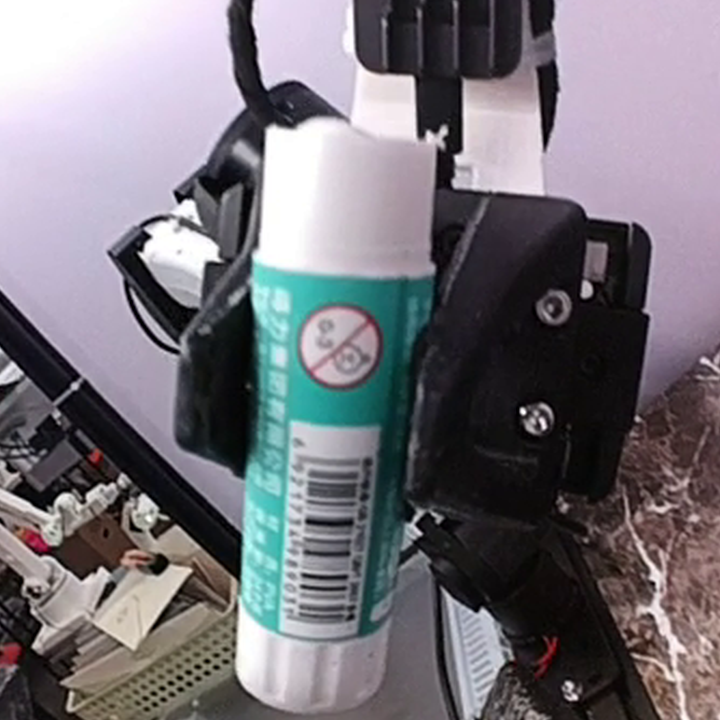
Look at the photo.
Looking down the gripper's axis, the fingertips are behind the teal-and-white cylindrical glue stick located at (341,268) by 1.5 cm.
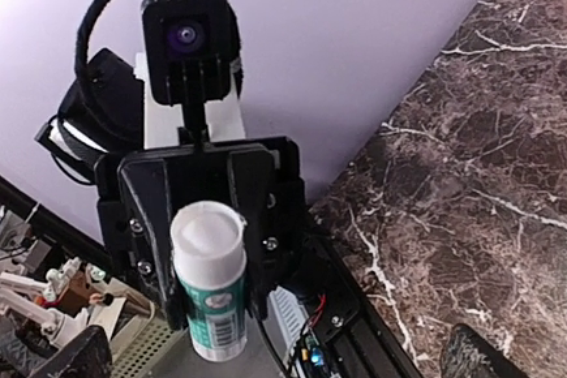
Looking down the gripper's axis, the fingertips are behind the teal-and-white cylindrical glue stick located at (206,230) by 4.0 cm.
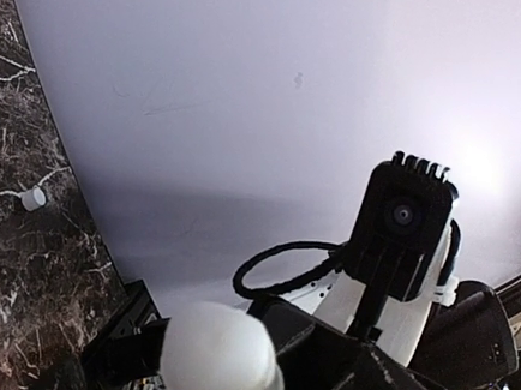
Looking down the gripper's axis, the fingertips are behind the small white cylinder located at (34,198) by 35.4 cm.
